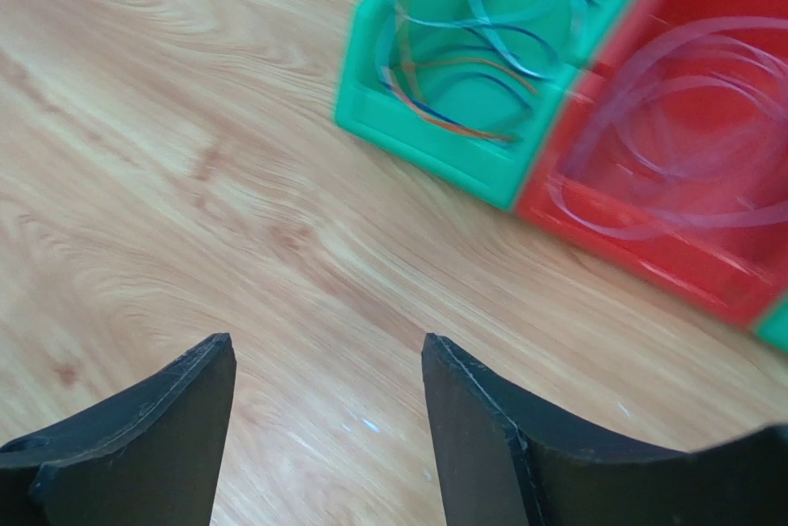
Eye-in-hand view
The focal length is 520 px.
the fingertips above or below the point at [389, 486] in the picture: above
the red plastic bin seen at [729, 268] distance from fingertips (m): 0.198
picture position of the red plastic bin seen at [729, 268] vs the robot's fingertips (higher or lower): higher
